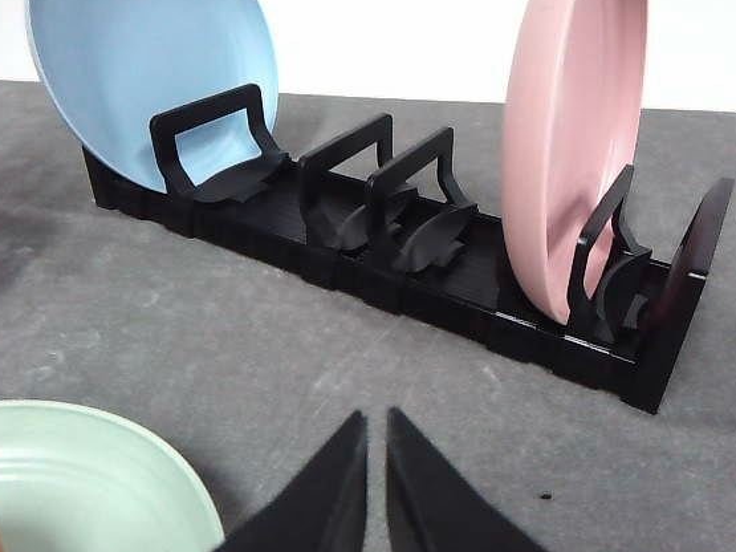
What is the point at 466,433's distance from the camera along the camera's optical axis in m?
0.28

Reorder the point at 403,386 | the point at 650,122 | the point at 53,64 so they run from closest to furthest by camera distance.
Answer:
the point at 403,386
the point at 53,64
the point at 650,122

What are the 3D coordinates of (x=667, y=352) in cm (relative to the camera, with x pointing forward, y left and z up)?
(27.0, -13.5, -3.4)

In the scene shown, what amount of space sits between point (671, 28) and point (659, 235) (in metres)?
0.32

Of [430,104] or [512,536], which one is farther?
[430,104]

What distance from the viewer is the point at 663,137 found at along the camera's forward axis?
607 mm

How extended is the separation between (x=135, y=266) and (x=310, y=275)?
0.11m

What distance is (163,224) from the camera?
0.43m

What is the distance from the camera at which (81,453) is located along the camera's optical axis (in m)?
0.24

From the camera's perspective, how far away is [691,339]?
0.34 metres

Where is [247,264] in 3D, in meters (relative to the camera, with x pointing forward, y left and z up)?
(0.390, 0.078, 0.007)

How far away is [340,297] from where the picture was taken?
1.189ft

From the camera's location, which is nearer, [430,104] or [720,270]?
[720,270]

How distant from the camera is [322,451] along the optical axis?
10.5cm

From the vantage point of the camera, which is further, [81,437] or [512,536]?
[81,437]

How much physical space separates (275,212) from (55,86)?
153 mm

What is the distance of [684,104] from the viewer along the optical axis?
671 millimetres

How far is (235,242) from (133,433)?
0.18m

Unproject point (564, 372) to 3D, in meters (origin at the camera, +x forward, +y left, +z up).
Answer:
(0.306, -0.101, -0.049)

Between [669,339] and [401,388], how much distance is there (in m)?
0.12

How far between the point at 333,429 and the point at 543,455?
0.09 m

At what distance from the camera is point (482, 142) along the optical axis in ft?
1.93

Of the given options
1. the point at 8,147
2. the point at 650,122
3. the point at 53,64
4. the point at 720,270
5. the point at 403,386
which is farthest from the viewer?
the point at 650,122
